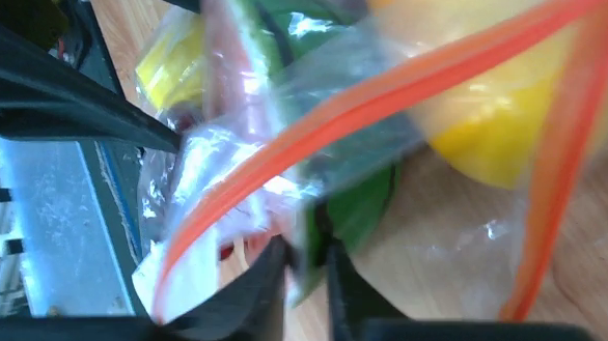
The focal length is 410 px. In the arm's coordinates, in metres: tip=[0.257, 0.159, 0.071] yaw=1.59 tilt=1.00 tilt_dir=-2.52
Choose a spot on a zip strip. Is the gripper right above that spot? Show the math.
Zip strip: at (302, 141)
Going straight down, the gripper lands at: (364, 235)
Gap right in the picture: about 0.026 m, ignoring height (the point only appears left of the landing spot because of the viewpoint)
Gap up in the picture: about 0.038 m
Picture right, in the arm's axes = (cos(yaw), sin(yaw)) = (cos(1.59), sin(1.59)) = (-0.019, 1.000)
Picture up, in the arm's axes = (-sin(yaw), cos(yaw)) = (-1.000, -0.019)
Move = gap right * picture right + gap up * picture up = 0.026 * (-0.019, 1.000) + 0.038 * (-1.000, -0.019) = (-0.038, 0.025) m
Target = tip + move = (0.257, 0.159) + (-0.038, 0.025) = (0.219, 0.184) m
Length of the move = sqrt((-0.038)^2 + 0.025^2) = 0.045 m
Lined up (within 0.02 m)? 0.045 >= 0.02, so no
